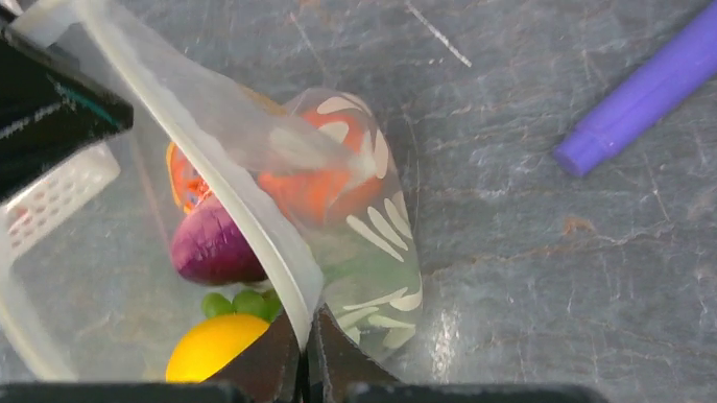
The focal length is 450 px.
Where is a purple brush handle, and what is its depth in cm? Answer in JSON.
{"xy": [716, 37], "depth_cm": 26.5}
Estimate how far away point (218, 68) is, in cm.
36.3
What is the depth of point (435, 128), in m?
0.33
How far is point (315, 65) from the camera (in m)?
0.35
